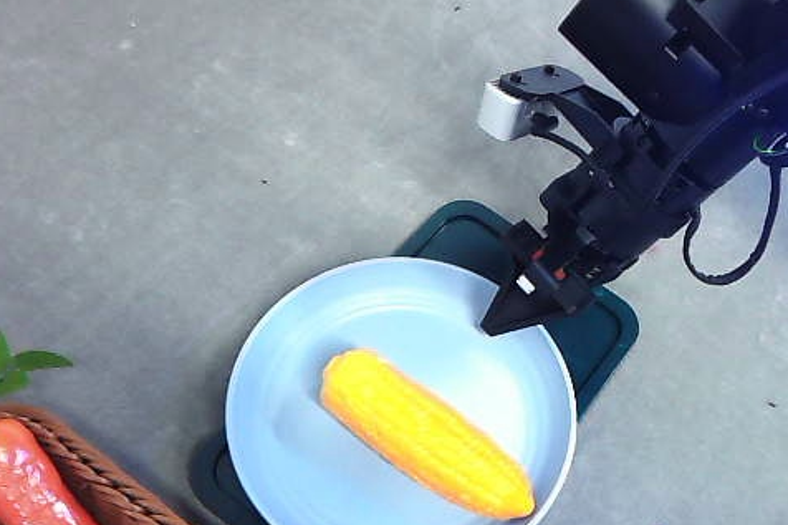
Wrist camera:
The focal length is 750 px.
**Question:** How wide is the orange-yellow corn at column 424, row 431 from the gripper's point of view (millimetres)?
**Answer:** Approximately 45 mm.

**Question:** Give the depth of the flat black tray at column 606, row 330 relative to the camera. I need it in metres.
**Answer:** Approximately 0.501 m.

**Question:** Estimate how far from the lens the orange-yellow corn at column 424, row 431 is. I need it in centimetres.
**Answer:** Approximately 40.9 cm.

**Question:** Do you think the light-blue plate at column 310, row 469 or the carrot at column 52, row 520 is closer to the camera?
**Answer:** The carrot.

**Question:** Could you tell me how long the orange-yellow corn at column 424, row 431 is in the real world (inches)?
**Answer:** Approximately 5.5 in.

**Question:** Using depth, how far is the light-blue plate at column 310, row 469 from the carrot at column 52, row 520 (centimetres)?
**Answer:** Approximately 13.4 cm.

